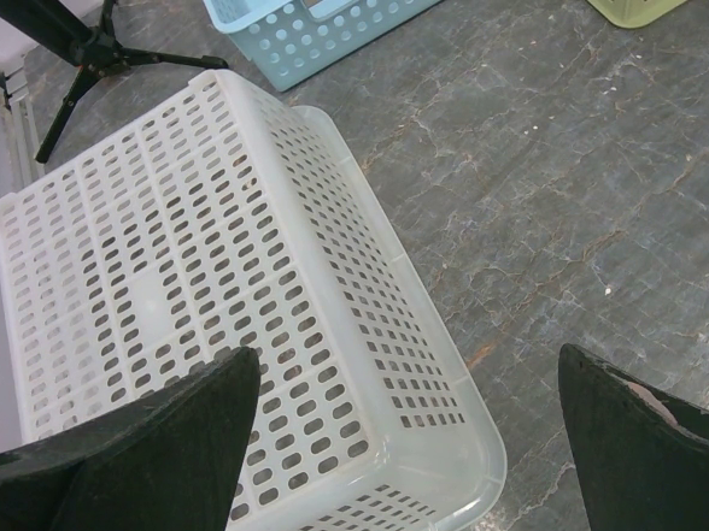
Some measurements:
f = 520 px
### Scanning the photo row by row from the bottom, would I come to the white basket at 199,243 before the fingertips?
no

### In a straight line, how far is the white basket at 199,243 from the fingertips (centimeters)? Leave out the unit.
18.8

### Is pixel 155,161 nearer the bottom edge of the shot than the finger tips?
no

